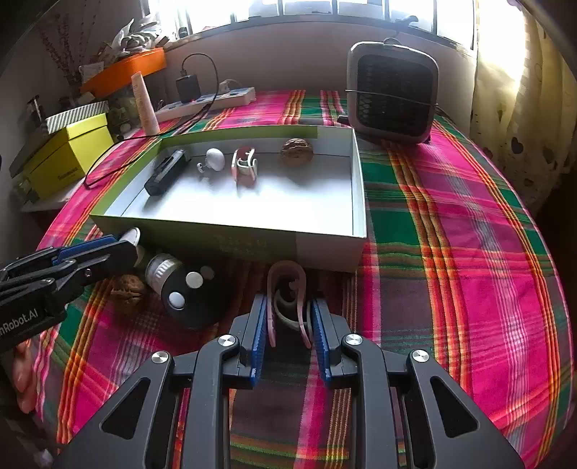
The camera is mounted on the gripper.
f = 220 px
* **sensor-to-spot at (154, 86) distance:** 467 millimeters
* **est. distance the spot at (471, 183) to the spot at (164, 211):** 348 millimeters
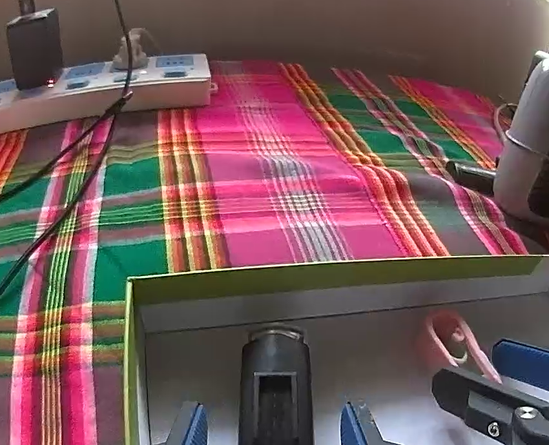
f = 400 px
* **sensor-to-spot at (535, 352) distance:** 139 millimeters
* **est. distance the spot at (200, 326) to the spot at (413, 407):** 96 millimeters
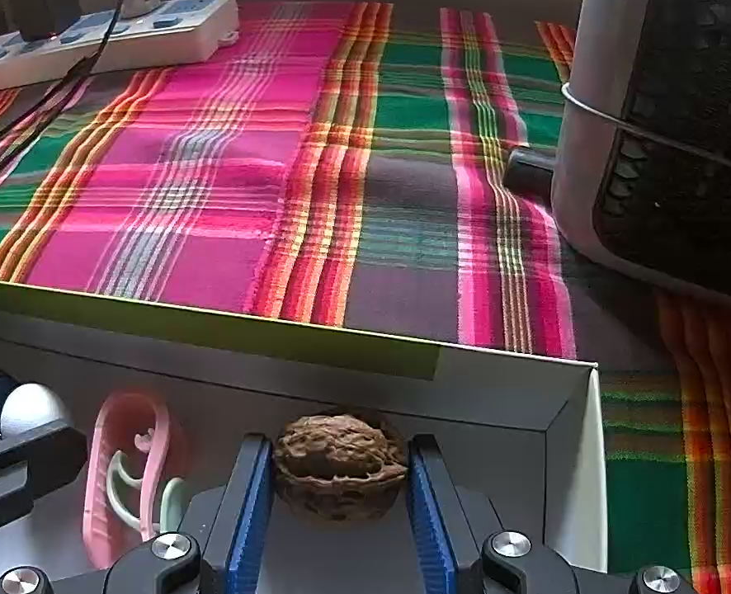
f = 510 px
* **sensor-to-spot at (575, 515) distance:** 100 millimeters
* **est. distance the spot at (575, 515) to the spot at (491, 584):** 37 millimeters
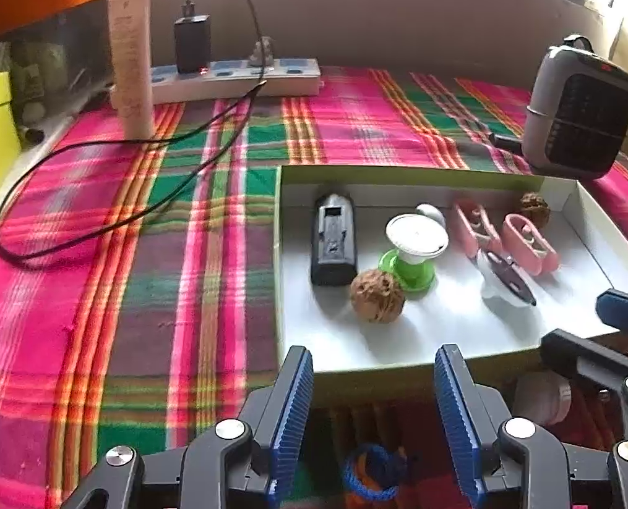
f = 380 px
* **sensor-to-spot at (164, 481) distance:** 67 millimeters
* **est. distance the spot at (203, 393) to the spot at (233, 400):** 16 millimeters
